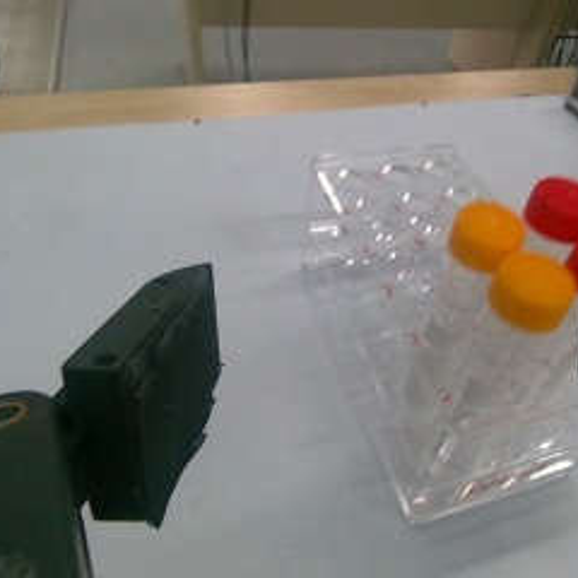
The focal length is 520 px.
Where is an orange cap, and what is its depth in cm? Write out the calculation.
Location: (509, 263)
Opposite edges: (495, 272), (567, 311)
Span in pixels = √((567 − 495)² + (311 − 272)²) = 82 px
Physical span ≈ 2.1 cm
Depth = focal length × physical span ÷ span in pixels = 520 × 2.1 ÷ 82 = 13.3 cm
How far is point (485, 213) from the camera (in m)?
0.15
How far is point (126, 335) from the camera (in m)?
0.07
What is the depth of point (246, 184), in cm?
35.4
